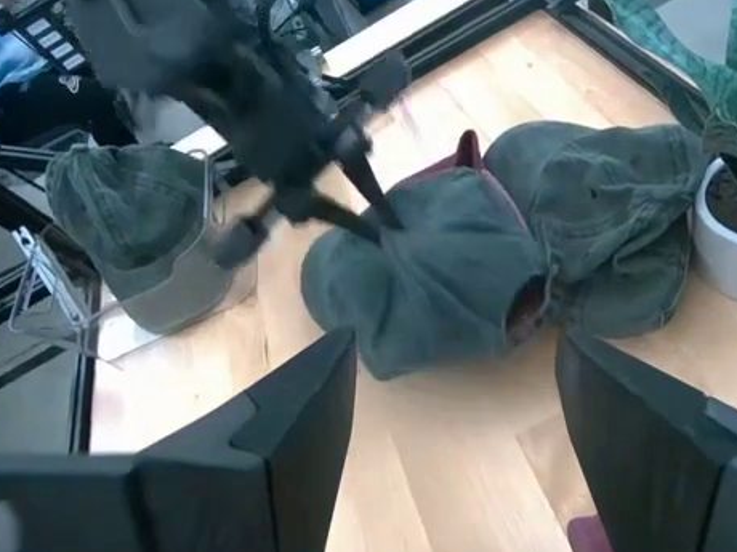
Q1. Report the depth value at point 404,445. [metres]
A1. 0.437 metres

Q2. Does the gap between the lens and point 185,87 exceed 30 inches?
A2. no

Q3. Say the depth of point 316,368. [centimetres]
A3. 8.4 centimetres

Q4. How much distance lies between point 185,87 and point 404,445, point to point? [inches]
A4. 12.4 inches

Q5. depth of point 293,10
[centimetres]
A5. 235.3 centimetres

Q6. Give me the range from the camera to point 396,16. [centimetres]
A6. 79.5 centimetres

